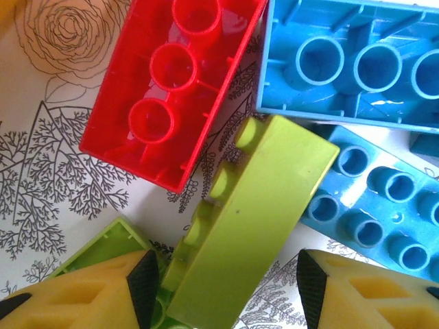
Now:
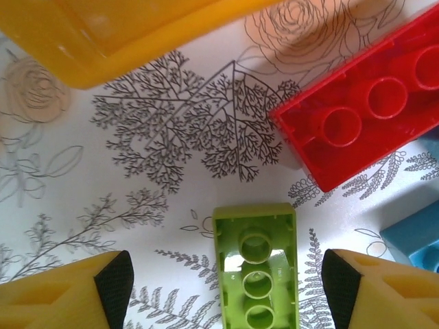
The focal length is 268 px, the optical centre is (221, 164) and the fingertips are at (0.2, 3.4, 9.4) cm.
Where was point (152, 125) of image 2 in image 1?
[7, 198]
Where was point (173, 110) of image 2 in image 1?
[16, 175]
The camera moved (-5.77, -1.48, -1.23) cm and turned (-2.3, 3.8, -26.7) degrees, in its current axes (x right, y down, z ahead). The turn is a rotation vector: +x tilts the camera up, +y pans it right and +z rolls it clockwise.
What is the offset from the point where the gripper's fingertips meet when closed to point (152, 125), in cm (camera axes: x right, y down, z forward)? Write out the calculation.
Match in image 1: (7, 198)
Lens distortion: small
Without the rotation = (7, 198) rotated by (2.3, -3.8, 26.7) degrees = (-13, 79)
Shift in x = -13 - 152 = -165 px
Pixels from centre = -13 - 221 = -234 px
Depth = (focal length · move right - pixels from centre · move ahead) / shift = (268 · (-5.77) - (-234) · (-1.23)) / (-165) = (-1546.36 - 287.82) / (-165) = -1834.18 / (-165) = 11.1 cm
Right of the camera = (x - centre x) · depth / focal length = (152 - 221) · 11.1 / 268 = -2.9 cm
Down from the camera = (y - centre y) · depth / focal length = (125 - 164) · 11.1 / 268 = -1.6 cm
From the fingertips = (right, down, depth) - fingertips = (-2.9, -1.6, 11.1) - (0.2, 3.4, 9.4) = (-3.1, -5.0, 1.7) cm
Between the fingers? no
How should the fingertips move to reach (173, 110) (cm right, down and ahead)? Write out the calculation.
Match in image 1: (16, 175)
Lens distortion: small
Without the rotation = (16, 175) rotated by (2.3, -3.8, 26.7) degrees = (6, 62)
Shift in x = 6 - 173 = -167 px
Pixels from centre = 6 - 221 = -215 px
Depth = (focal length · move right - pixels from centre · move ahead) / shift = (268 · (-5.77) - (-215) · (-1.23)) / (-167) = (-1546.36 - 264.45) / (-167) = -1810.81 / (-167) = 10.8 cm
Right of the camera = (x - centre x) · depth / focal length = (173 - 221) · 10.8 / 268 = -1.9 cm
Down from the camera = (y - centre y) · depth / focal length = (110 - 164) · 10.8 / 268 = -2.2 cm
From the fingertips = (right, down, depth) - fingertips = (-1.9, -2.2, 10.8) - (0.2, 3.4, 9.4) = (-2.1, -5.6, 1.4) cm
Between the fingers? no
